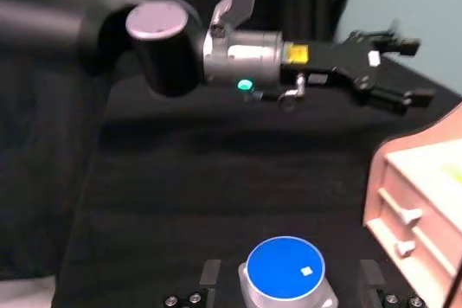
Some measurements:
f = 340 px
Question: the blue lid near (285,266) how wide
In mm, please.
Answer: I'd say 53 millimeters.

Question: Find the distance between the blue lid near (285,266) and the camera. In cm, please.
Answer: The blue lid near (285,266) sits about 23.5 centimeters away.

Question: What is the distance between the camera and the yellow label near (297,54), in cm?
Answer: Somewhere near 33.9 centimeters.

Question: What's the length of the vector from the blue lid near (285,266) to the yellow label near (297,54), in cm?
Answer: My estimate is 20.7 centimeters.

